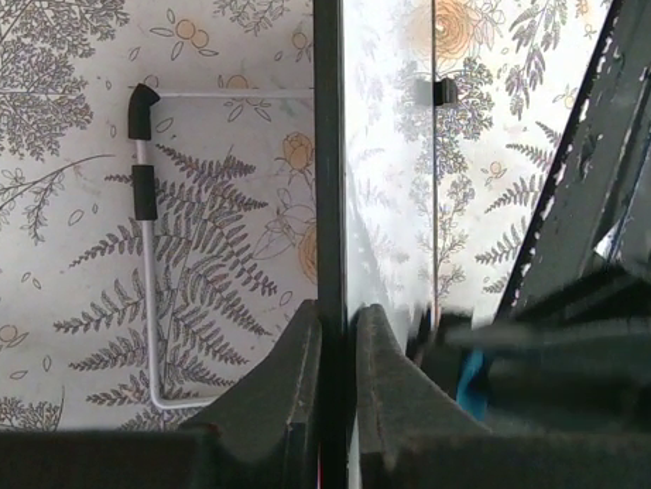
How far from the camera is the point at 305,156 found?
319 mm

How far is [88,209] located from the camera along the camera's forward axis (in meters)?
0.283

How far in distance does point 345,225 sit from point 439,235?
235 millimetres

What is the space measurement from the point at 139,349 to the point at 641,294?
0.219 metres

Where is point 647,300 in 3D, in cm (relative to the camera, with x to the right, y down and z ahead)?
(11.5, 2.0, 21.2)

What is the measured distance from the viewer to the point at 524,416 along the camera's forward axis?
22.5 centimetres

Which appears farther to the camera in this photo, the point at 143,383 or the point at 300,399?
the point at 143,383

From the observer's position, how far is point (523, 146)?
0.370m

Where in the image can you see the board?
(372, 102)

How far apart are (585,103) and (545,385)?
234 millimetres

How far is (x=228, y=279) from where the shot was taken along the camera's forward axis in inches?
12.07

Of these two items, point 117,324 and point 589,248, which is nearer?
point 117,324

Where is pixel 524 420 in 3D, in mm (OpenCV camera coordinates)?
(75, 66, 225)

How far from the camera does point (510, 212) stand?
36.8 cm

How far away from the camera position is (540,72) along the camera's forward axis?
37.3 cm

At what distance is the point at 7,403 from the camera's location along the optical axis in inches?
10.79

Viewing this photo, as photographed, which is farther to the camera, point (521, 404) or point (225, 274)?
point (225, 274)

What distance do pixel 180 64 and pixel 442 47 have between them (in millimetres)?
150
